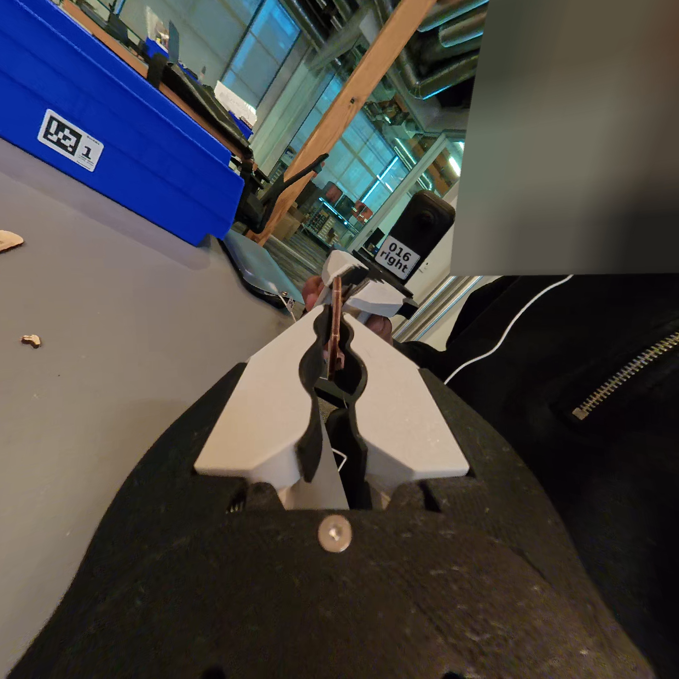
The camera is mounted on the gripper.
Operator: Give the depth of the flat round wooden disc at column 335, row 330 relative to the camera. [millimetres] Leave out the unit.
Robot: 125
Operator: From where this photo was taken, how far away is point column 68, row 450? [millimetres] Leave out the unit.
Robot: 120
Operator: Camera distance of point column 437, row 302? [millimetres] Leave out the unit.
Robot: 3144
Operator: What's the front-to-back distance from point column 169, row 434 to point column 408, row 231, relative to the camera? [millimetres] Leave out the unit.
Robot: 200
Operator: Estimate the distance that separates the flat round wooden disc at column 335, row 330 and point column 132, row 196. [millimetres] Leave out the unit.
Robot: 318
